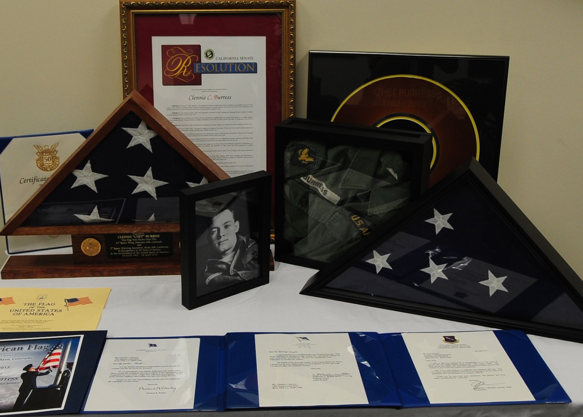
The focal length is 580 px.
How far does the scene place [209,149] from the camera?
4.49ft

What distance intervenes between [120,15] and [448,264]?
2.86ft

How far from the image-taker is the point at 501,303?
3.57ft

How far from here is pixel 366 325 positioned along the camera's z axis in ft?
3.53

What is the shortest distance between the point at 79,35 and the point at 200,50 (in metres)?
0.27

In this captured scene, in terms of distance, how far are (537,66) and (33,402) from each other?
49.6 inches

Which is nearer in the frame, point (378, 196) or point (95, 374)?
point (95, 374)

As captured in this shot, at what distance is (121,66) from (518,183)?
39.2 inches

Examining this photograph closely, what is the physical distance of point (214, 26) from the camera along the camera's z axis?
1304 millimetres

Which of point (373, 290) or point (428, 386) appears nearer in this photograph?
point (428, 386)

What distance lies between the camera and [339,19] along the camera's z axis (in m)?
1.34

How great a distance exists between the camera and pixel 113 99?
4.45 ft

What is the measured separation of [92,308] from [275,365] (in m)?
0.39

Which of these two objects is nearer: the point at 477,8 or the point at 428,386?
the point at 428,386

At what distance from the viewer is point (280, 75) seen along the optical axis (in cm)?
135

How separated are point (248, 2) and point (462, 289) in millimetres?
757

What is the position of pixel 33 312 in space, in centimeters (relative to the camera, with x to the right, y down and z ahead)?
(-49, 20, 106)

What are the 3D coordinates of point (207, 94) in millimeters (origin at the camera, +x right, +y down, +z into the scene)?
(-194, -261, 1334)

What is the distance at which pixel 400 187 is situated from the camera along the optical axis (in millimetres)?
1193

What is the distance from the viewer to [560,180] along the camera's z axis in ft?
4.84

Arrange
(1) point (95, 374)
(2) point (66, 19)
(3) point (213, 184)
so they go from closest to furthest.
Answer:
(1) point (95, 374) < (3) point (213, 184) < (2) point (66, 19)

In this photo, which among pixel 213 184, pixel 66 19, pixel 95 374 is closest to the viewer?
pixel 95 374

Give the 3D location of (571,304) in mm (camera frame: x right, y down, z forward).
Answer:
(495, 171, 1048)
